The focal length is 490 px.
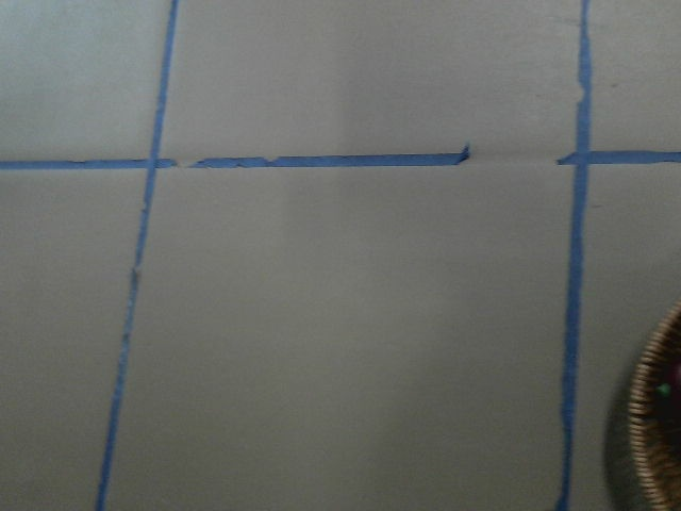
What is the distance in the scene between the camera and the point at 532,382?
0.37m

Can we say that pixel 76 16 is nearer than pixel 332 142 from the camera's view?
No

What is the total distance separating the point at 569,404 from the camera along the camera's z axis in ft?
1.17

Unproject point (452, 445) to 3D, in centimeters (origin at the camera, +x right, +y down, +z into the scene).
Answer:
(8.5, 14.7, 37.7)

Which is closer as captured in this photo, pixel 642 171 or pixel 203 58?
pixel 642 171

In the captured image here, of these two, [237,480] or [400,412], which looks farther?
[237,480]

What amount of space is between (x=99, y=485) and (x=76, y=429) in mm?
59

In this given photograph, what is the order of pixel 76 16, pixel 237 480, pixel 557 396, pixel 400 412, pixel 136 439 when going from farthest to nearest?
1. pixel 76 16
2. pixel 136 439
3. pixel 237 480
4. pixel 400 412
5. pixel 557 396

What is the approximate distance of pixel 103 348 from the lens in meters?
0.49

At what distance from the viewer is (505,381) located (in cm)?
37.2

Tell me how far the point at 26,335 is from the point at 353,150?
0.40 m

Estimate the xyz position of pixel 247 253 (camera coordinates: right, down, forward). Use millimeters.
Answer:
(-87, 0, 453)

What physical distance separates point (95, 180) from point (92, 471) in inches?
11.45

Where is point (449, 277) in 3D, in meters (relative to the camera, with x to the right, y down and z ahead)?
(0.087, 0.019, 0.395)

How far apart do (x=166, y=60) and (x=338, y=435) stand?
1.346ft

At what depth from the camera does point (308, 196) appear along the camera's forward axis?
44.3cm

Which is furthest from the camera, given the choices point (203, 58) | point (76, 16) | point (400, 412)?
point (76, 16)

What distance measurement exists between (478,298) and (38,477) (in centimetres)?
46.2

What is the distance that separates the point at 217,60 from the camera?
0.49m

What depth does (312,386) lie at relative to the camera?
417 millimetres

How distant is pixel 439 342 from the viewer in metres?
0.39

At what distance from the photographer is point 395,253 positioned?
411 millimetres

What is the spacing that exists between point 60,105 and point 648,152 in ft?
1.91
